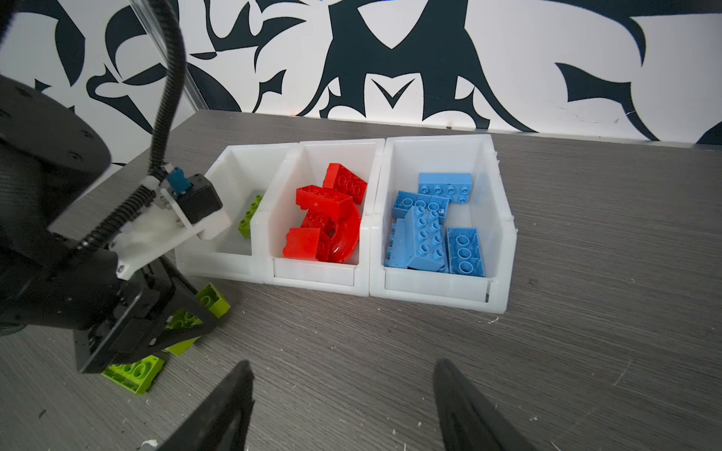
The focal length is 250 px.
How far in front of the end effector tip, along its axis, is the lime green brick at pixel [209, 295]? About 16.9 centimetres along the axis.
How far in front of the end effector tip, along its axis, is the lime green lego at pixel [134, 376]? About 10.8 centimetres along the axis.
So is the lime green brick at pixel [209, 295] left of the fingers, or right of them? Looks like left.
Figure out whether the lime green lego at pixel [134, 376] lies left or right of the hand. Easy: left.
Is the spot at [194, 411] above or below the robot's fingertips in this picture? In the picture, the spot at [194, 411] is below the robot's fingertips.
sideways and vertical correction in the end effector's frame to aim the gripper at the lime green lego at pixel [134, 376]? To center the lime green lego at pixel [134, 376] on the tool axis, the gripper moves 21.7 centimetres to the left and 15.9 centimetres down.
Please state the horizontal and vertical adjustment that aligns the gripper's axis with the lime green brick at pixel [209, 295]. The gripper should go 15.5 centimetres to the left and 11.0 centimetres down.
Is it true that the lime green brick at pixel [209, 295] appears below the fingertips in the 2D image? No.
